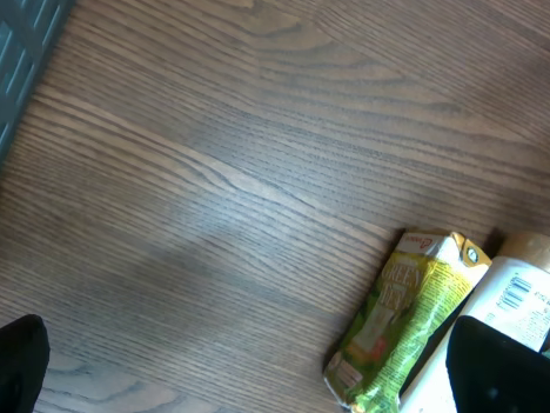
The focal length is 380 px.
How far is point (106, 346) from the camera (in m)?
0.26
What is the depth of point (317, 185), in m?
0.29
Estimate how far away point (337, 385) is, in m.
0.25
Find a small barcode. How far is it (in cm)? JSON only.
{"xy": [517, 290], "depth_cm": 26.8}
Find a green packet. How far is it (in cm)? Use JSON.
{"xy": [436, 266], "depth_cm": 24.3}
